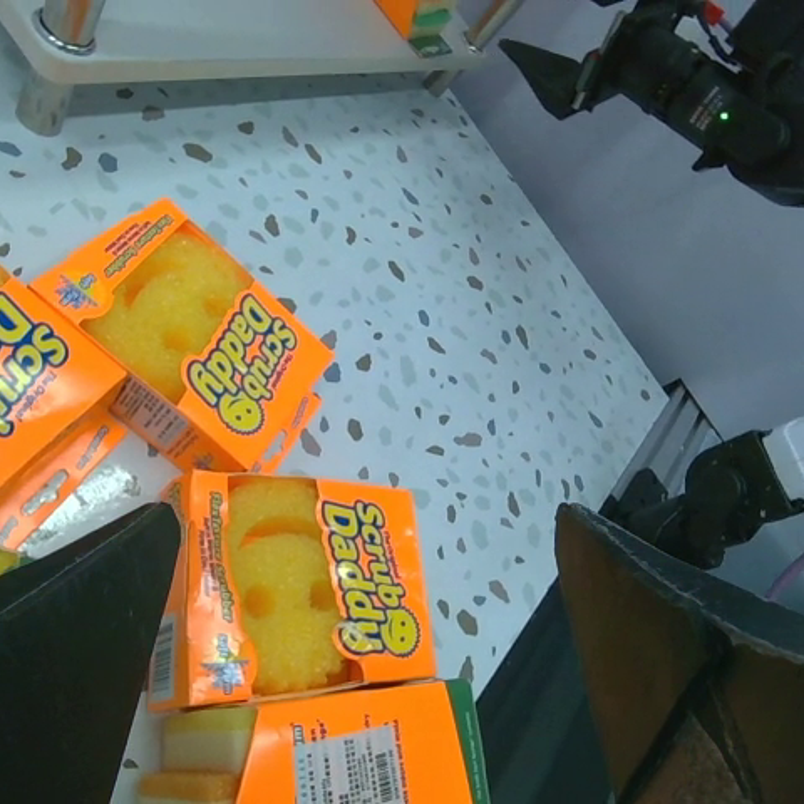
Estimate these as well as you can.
Turning the picture 90 degrees clockwise into portrait, which half would hold the metal leg at column 62, row 32, the bottom or top?
Options: bottom | top
top
If you rotated the image a half turn, which side of the orange sponge pack at column 226, row 367 would the metal leg at column 62, row 32 be on, right or left?
Options: right | left
right
